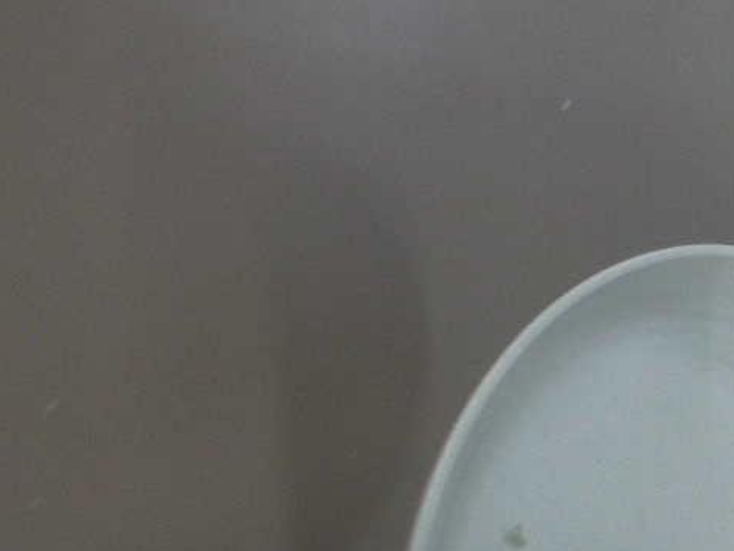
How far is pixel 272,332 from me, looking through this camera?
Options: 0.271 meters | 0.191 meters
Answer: 0.271 meters
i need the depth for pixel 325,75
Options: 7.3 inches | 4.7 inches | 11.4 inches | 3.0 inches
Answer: 11.4 inches
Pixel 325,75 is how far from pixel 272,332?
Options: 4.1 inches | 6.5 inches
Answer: 4.1 inches
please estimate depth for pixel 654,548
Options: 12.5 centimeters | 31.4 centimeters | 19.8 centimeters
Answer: 19.8 centimeters
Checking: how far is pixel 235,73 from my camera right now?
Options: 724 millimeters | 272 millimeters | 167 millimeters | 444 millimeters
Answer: 272 millimeters
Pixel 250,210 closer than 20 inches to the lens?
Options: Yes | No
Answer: Yes
